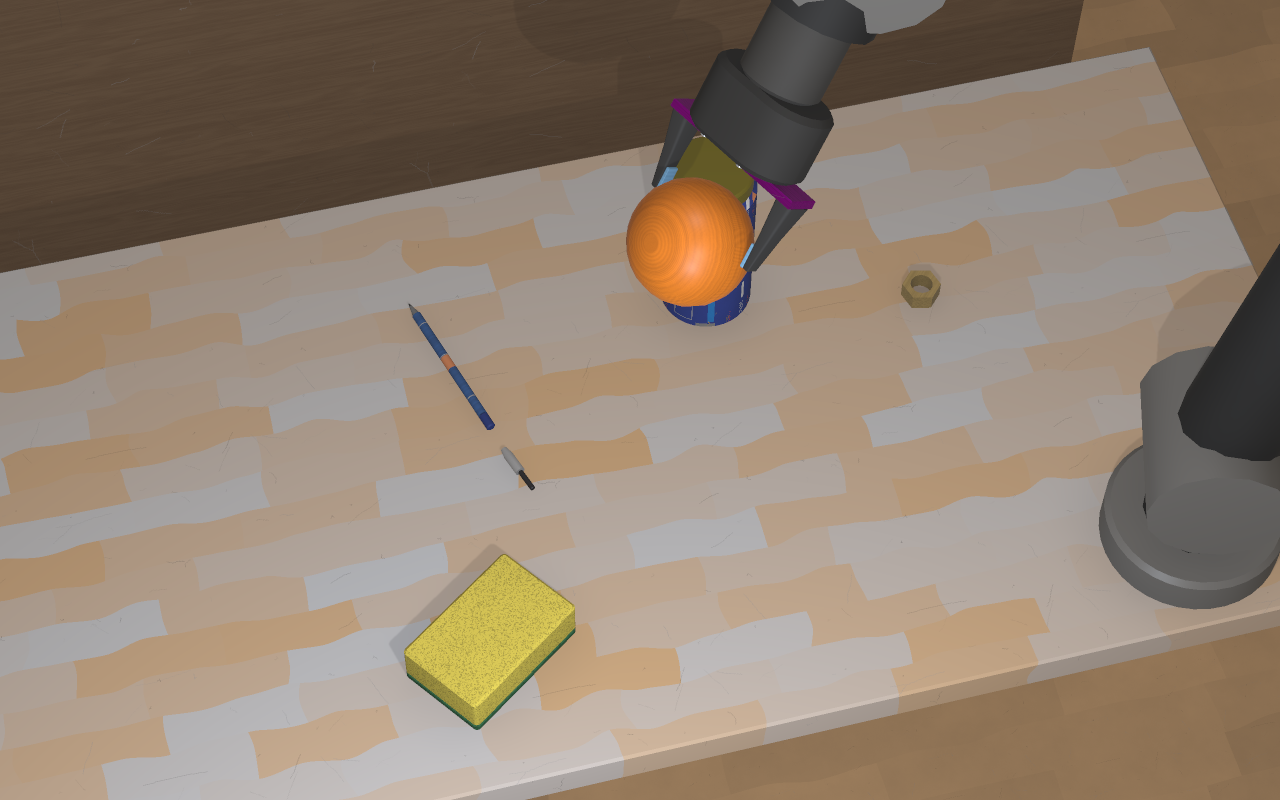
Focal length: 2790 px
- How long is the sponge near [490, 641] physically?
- 11 cm
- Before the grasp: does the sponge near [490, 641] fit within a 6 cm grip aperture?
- no
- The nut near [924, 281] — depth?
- 214 cm
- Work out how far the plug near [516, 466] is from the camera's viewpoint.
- 204 cm
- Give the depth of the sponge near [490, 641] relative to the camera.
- 193 cm
